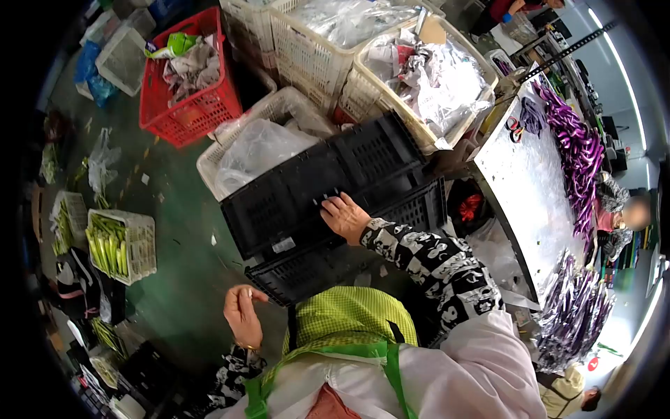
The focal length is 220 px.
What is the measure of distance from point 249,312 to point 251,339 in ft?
0.184

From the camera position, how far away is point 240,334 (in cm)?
29.9

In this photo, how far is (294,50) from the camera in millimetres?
679

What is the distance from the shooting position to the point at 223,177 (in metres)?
0.774

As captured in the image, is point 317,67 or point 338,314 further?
point 317,67

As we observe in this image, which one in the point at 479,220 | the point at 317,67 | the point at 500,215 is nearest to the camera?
the point at 500,215

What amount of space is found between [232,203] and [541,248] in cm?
117.9

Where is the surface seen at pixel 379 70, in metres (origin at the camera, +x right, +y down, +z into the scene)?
(0.108, -0.467, 0.607)

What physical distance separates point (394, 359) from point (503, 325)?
0.150m

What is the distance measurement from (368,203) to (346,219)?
0.145m

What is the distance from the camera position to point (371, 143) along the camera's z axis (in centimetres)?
58.6

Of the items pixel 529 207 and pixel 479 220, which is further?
pixel 479 220

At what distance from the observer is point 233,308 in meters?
0.309

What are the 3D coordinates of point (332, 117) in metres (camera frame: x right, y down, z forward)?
(-0.071, -0.456, 0.993)

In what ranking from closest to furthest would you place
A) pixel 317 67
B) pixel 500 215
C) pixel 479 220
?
pixel 500 215, pixel 317 67, pixel 479 220

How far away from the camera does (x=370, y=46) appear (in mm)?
533

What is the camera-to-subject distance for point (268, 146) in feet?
3.100

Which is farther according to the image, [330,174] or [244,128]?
[244,128]

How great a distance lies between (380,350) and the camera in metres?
0.206

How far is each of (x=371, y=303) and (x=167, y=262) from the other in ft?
5.203

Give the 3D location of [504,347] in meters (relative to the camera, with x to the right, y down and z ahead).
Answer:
(0.187, 0.164, 0.162)

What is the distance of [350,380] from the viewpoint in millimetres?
188

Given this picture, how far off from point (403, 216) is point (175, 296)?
6.297ft
